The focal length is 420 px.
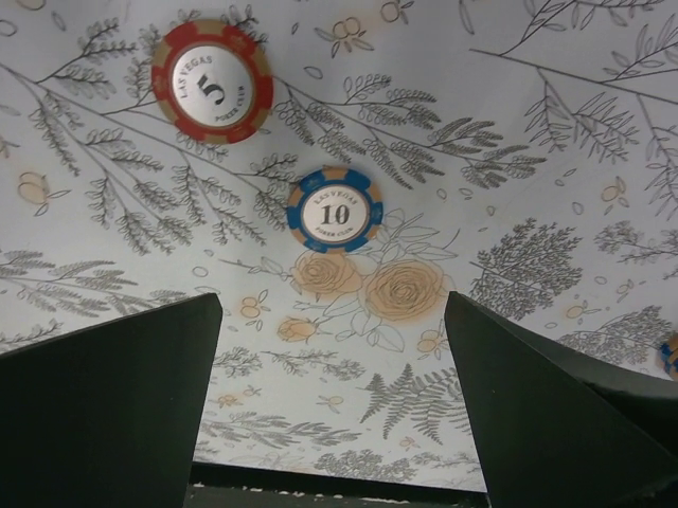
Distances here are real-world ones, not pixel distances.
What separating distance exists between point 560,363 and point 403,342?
146mm

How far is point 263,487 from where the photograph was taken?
0.31m

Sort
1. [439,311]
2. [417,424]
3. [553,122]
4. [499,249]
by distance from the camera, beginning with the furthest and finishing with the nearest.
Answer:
[417,424]
[439,311]
[499,249]
[553,122]

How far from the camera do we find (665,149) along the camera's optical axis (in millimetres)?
169

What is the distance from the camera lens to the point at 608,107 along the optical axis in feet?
0.51

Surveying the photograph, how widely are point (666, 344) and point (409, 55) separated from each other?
0.768 ft

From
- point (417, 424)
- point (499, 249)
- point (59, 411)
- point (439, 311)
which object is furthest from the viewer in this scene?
point (417, 424)

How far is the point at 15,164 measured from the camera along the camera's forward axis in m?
0.15

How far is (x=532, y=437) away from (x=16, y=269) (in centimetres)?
20.3

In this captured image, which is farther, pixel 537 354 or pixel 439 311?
pixel 439 311

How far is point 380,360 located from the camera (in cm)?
23.2

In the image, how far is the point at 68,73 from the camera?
0.13 meters

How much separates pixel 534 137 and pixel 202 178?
5.10 inches

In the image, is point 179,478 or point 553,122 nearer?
point 179,478

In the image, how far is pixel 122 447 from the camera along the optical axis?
0.09 meters

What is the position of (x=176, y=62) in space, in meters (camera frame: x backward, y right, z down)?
(-0.133, -0.052, -0.062)

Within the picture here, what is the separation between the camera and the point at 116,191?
0.16m

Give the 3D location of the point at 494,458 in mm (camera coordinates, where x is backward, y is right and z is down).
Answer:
(-108, 41, 53)

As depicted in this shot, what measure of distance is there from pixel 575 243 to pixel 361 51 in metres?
0.13

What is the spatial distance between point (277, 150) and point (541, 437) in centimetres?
12.3

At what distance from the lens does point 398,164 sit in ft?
0.53

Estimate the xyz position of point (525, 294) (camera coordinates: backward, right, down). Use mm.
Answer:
(-212, 97, 20)

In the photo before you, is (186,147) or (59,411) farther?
(186,147)
